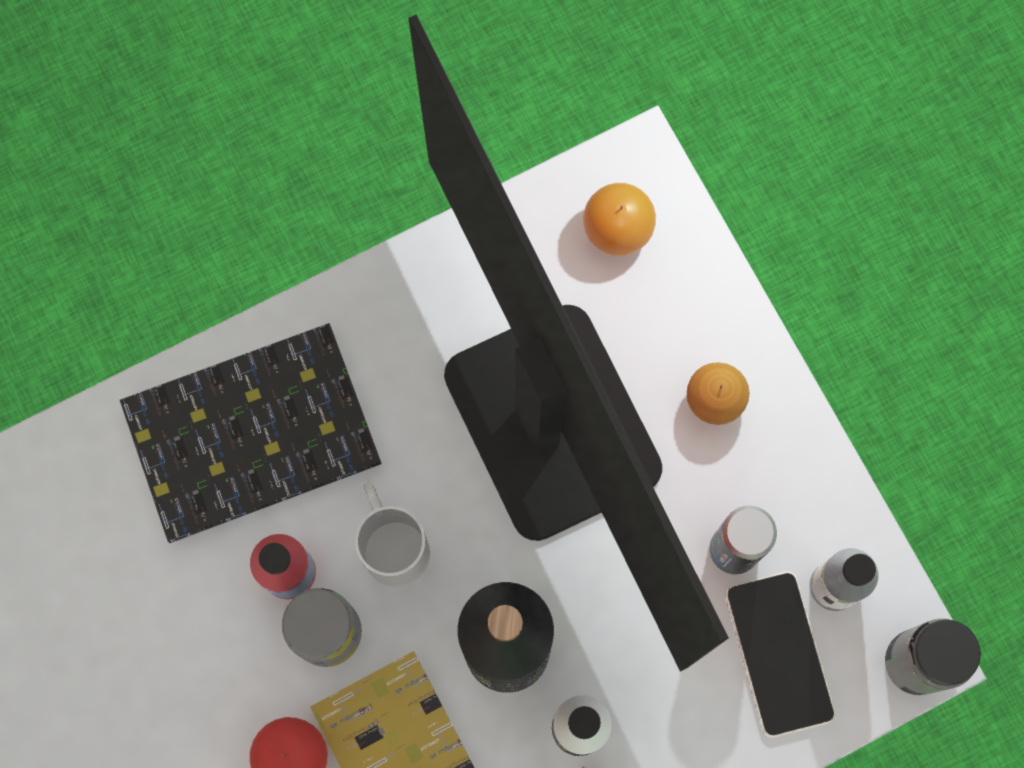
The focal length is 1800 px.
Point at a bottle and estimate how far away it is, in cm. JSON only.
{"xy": [844, 579], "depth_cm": 175.3}
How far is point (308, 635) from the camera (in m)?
1.766
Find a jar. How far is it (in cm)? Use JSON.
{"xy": [933, 657], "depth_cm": 172.2}
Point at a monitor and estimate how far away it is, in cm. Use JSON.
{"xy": [553, 390], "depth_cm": 163.9}
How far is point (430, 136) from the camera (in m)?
1.782
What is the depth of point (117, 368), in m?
2.579
